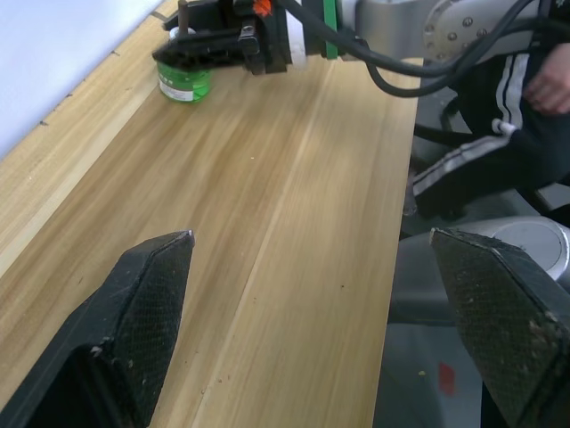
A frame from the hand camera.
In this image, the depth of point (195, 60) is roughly 0.25 meters.
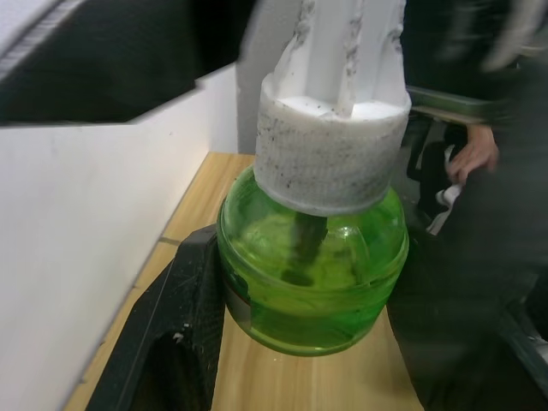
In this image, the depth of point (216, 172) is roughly 0.58 meters.
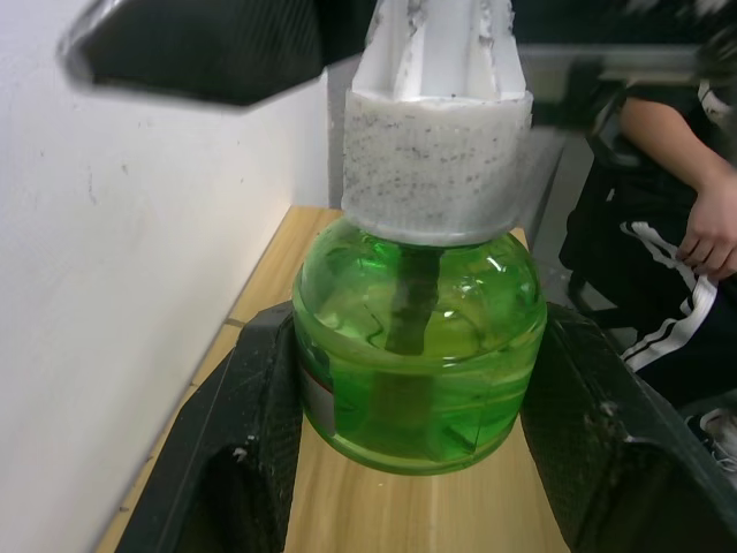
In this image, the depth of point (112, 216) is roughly 0.30 meters.
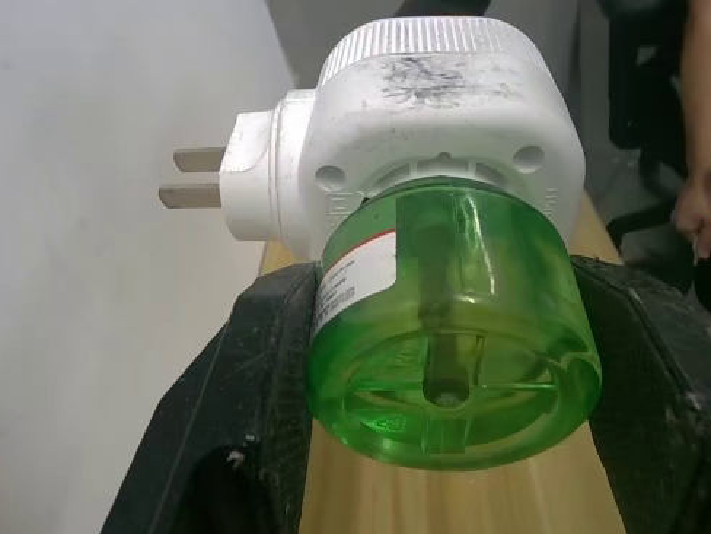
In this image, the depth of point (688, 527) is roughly 0.06 meters.
